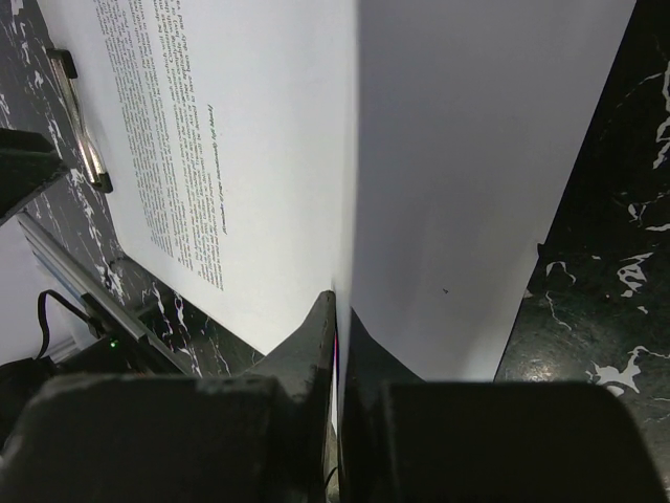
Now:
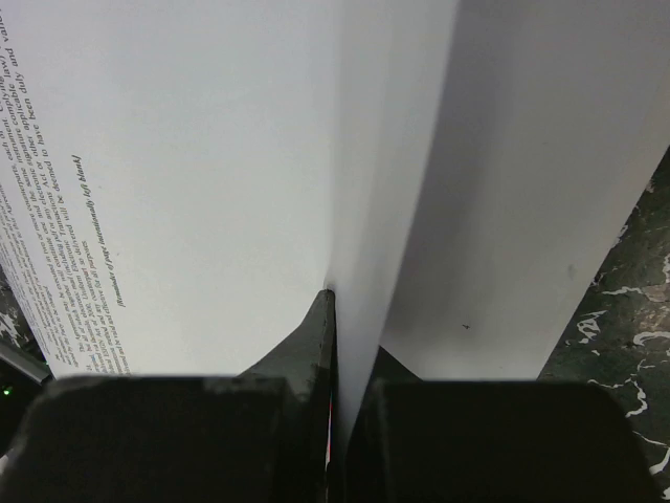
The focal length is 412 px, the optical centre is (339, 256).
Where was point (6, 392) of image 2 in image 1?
[113, 344]
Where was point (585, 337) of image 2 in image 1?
[628, 289]
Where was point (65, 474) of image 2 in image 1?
on the gripper
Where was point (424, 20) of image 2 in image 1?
out of view
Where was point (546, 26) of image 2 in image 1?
out of view
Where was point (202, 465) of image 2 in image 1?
on the gripper
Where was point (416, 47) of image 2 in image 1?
out of view
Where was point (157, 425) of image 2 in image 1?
on the gripper
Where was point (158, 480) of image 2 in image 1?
on the gripper
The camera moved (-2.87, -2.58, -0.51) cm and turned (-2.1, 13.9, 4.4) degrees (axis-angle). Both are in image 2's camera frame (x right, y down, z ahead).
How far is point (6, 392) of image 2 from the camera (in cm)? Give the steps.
Same point in image 1: (113, 344)
Lens distortion: small
Without the rotation = (113, 344) rotated by (2.1, -13.9, -4.4) degrees = (-28, 368)
Disparity in x = -28 − 6 = -34 px
Pixels from centre = -28 − 339 = -367 px
Depth = (focal length × move right − pixels from centre × move ahead) / disparity = (412 × (-2.87) − (-367) × (-0.51)) / (-34) = (-1182.44 − 187.17) / (-34) = -1369.61 / (-34) = 40.3 cm
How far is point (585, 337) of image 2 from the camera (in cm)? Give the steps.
Same point in image 1: (628, 289)
Lens distortion: small
Without the rotation = (628, 289) rotated by (2.1, -13.9, -4.4) degrees = (499, 255)
Disparity in x = 499 − 585 = -86 px
Pixels from centre = 499 − 339 = 160 px
Depth = (focal length × move right − pixels from centre × move ahead) / disparity = (412 × (-2.87) − 160 × (-0.51)) / (-86) = (-1182.44 − (-81.6)) / (-86) = -1100.84 / (-86) = 12.8 cm
